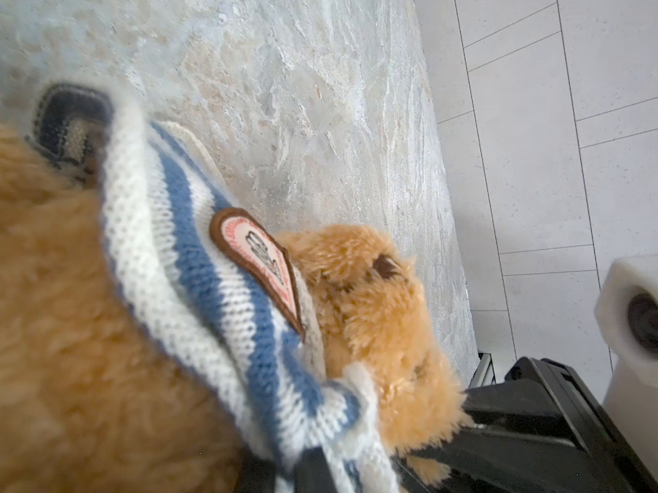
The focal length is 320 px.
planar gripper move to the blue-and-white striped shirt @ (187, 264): 2.1 cm to the left and 5.2 cm up.
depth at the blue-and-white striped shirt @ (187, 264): 7.3 cm.
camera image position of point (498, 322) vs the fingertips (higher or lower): Higher.
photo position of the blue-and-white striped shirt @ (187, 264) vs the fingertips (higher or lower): Higher.
